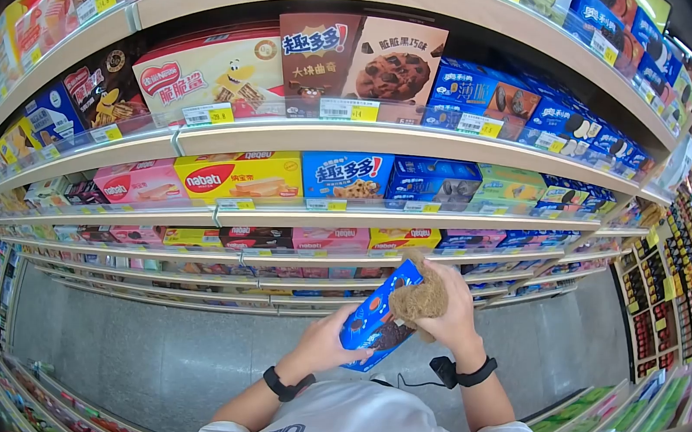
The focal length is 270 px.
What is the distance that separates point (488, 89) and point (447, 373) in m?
0.44

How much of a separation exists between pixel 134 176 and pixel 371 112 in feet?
1.58

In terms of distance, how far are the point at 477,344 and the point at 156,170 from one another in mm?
646

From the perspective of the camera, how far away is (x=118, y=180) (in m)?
0.42

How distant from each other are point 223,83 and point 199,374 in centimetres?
140.1

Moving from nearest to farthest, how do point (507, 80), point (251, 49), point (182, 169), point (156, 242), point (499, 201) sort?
point (251, 49)
point (507, 80)
point (182, 169)
point (499, 201)
point (156, 242)

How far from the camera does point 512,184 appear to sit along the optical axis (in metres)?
0.52

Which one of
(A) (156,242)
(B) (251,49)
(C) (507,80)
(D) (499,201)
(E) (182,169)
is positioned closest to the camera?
(B) (251,49)

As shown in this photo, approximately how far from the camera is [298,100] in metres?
0.34

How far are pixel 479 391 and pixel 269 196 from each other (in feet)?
1.73

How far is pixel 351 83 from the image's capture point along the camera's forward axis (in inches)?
12.42

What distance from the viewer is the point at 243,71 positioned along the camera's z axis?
295 mm

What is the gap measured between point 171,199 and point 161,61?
0.32 metres

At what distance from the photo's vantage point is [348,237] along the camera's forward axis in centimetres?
67.5

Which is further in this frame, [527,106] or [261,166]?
[261,166]

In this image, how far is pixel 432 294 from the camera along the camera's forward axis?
311mm

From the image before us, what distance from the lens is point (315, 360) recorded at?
35.5 cm

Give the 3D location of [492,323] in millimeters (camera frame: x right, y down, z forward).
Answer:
(970, 697, 1472)

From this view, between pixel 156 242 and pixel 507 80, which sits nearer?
pixel 507 80

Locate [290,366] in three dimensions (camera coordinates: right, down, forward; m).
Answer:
(-0.084, 0.226, 0.351)

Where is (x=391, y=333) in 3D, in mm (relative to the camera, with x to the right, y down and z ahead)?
(72, 185, 391)

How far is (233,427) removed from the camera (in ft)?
0.90

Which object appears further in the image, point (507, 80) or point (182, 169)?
point (182, 169)
